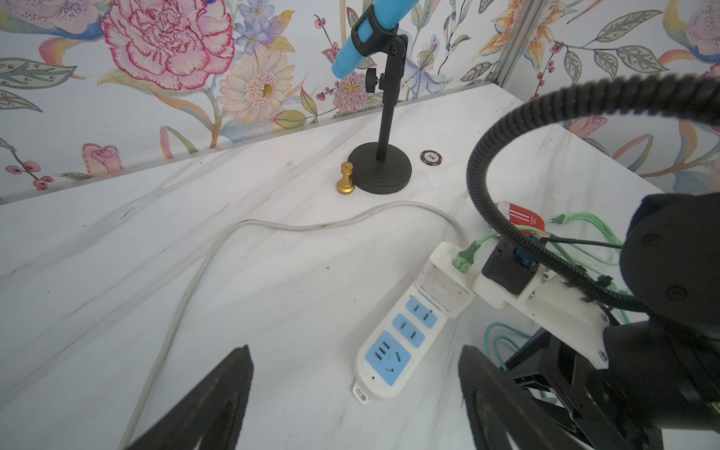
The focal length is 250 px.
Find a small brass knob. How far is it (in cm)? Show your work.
Position in the image: (346, 186)
Opposite edges: (345, 162), (345, 194)
Size in pixels = 194 - 162 = 32 px
Real size ~ 4.8 cm
Distance from the camera = focal length * real size / size in pixels = 250 * 4.8 / 32 = 37.5 cm
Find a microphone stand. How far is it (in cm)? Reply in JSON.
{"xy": [381, 163], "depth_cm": 42.3}
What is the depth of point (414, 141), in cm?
50.0
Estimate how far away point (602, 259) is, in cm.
36.4
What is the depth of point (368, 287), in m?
0.315
